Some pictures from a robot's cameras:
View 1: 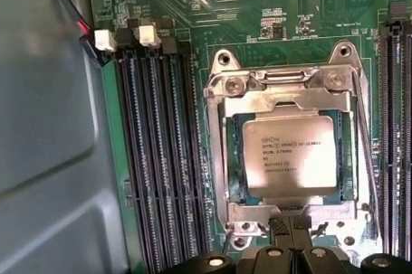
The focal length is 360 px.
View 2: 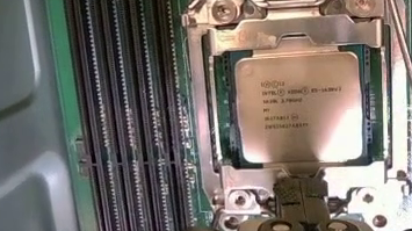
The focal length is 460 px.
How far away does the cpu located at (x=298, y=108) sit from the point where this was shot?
approx. 0.157 metres
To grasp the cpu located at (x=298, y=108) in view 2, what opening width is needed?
approx. 0.044 metres
